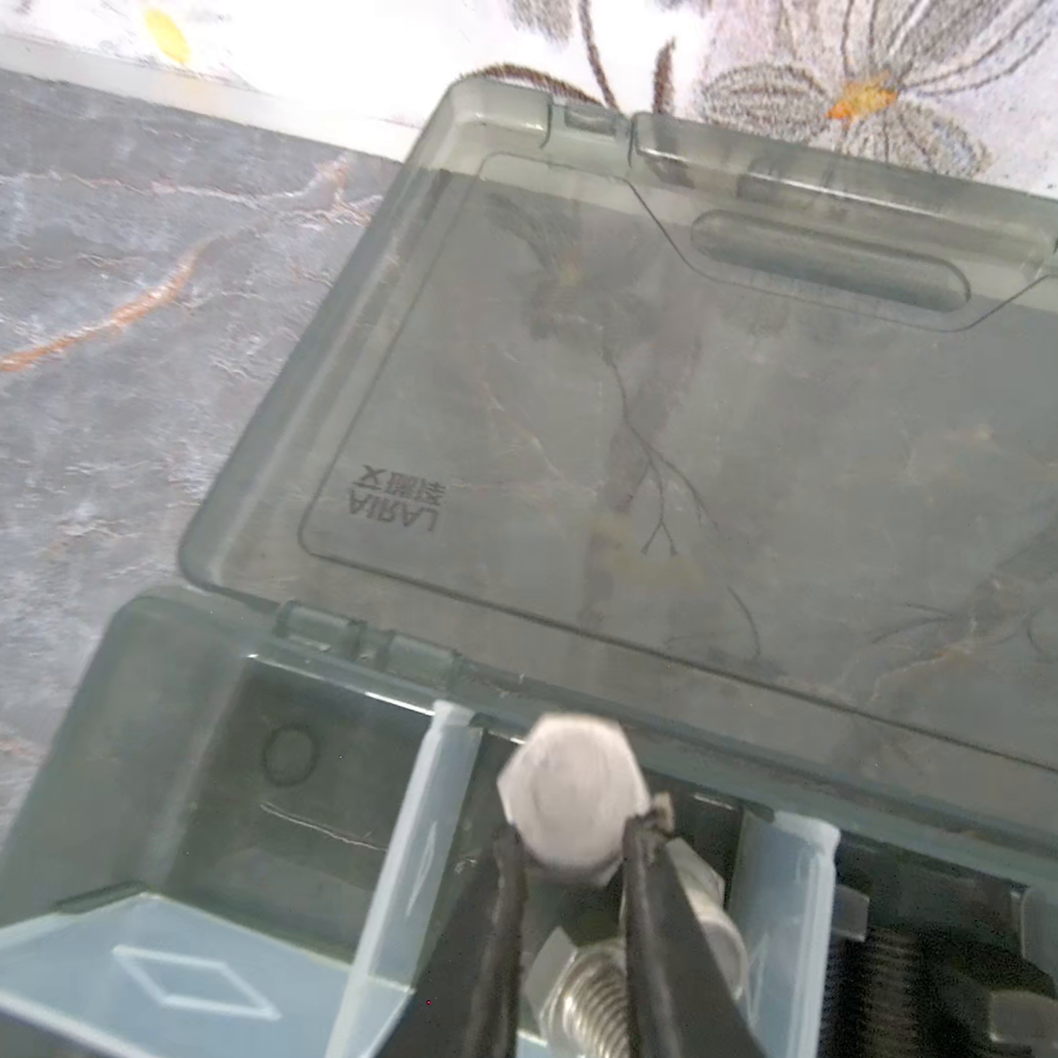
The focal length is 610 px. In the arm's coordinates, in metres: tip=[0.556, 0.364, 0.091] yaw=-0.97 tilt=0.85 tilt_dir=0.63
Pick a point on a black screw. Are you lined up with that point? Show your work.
Black screw: pixel (884, 983)
Going straight down, the gripper lands at: (571, 826)
Gap right in the picture ≈ 0.066 m
Gap up in the picture ≈ -0.029 m
Picture right, in the arm's axes = (cos(yaw), sin(yaw)) = (cos(-0.97), sin(-0.97)) = (0.565, -0.825)
Picture up, in the arm's axes = (-sin(yaw), cos(yaw)) = (0.825, 0.565)
Move = gap right × picture right + gap up × picture up = 0.066 × (0.565, -0.825) + (-0.029) × (0.825, 0.565) = (0.013, -0.071) m
New position = tip + move = (0.556, 0.364) + (0.013, -0.071) = (0.569, 0.293) m
Length of the move = √(0.013² + (-0.071)²) = 0.072 m
Lined up (within 0.02 m)? 0.072 ≥ 0.02, so no
